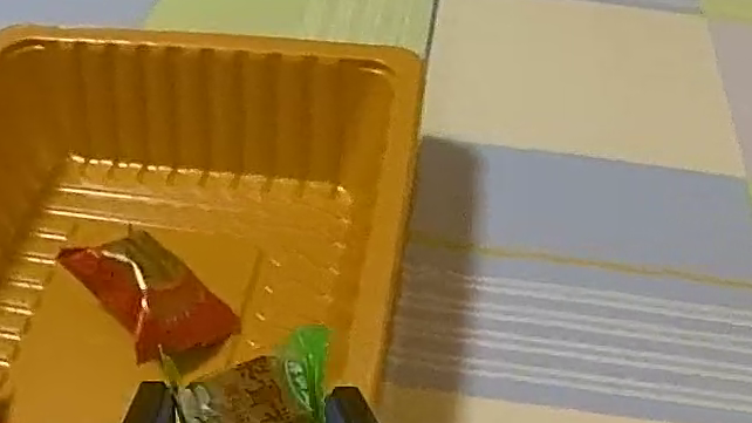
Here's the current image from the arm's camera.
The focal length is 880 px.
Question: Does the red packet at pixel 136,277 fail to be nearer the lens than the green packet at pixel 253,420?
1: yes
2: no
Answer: 1

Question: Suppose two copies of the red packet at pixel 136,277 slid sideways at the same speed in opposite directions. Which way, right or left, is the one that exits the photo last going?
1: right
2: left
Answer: 1

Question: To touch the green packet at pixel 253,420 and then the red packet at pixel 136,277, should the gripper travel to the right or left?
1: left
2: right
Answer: 1

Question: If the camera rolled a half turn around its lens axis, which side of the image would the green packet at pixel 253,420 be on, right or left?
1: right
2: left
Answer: 1

